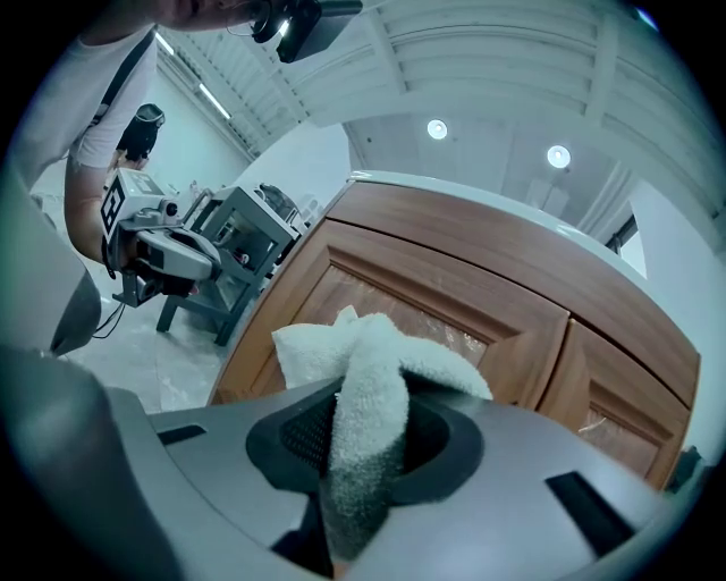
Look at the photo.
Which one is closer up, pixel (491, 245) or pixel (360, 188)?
pixel (491, 245)
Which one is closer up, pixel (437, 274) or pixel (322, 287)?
pixel (437, 274)
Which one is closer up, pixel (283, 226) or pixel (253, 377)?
pixel (253, 377)
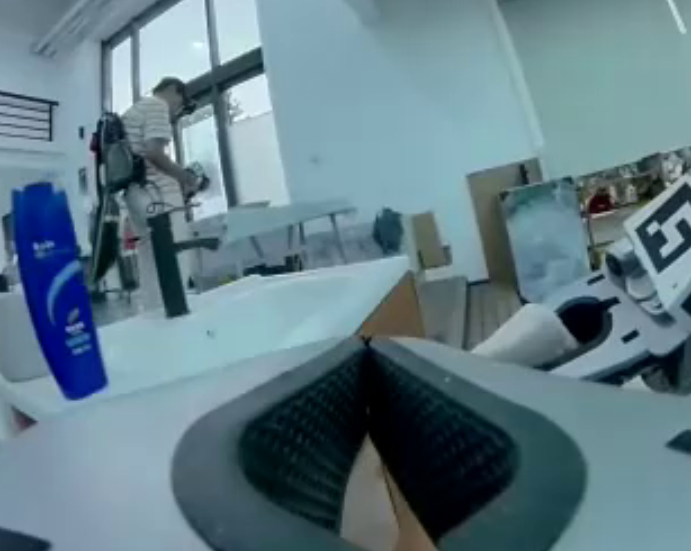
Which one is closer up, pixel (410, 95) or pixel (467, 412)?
pixel (467, 412)
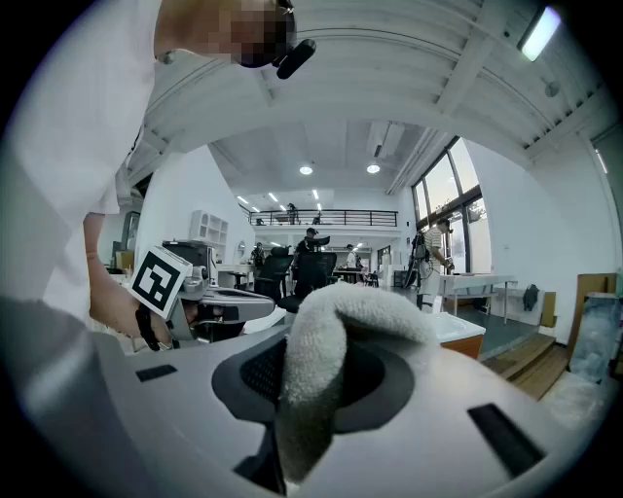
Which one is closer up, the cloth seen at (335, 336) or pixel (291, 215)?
the cloth seen at (335, 336)
